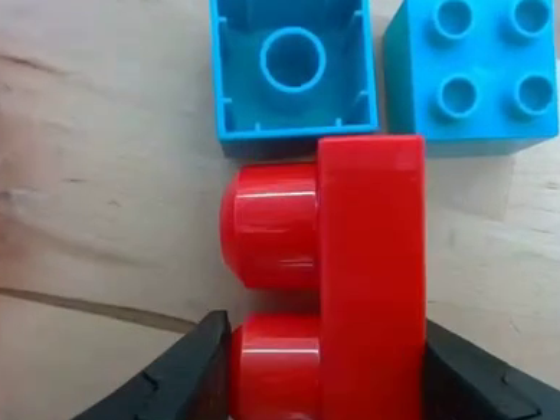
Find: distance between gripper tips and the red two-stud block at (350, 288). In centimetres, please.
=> 2.8 cm.
